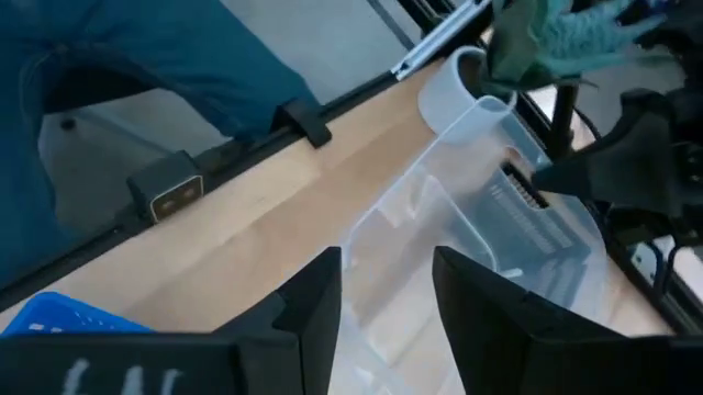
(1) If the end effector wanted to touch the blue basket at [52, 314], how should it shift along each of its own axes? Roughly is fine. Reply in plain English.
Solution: Roughly 8 inches to the left, 3 inches down and 3 inches forward.
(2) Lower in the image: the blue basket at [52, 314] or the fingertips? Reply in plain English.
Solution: The blue basket at [52, 314] is lower in the image.
